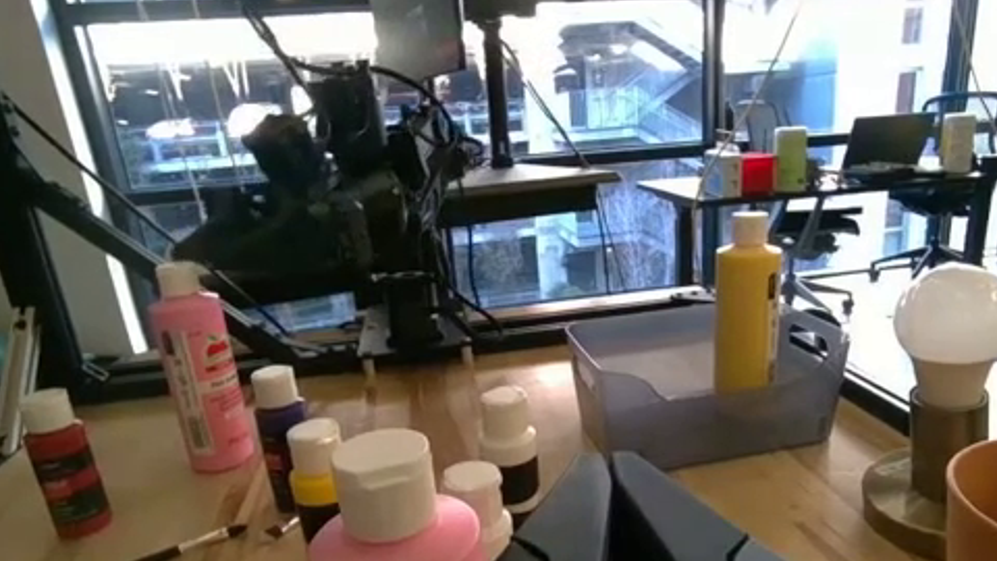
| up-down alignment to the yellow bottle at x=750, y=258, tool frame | down: 4.2 centimeters |
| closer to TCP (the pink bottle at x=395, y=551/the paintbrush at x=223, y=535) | the pink bottle |
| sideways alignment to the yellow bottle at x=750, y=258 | right: 12.6 centimeters |
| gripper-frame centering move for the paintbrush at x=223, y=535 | left: 23.2 centimeters, down: 20.7 centimeters |
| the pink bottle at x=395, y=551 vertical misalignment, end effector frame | down: 5.5 centimeters |
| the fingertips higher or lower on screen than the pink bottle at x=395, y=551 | higher |
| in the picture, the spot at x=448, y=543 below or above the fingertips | below |
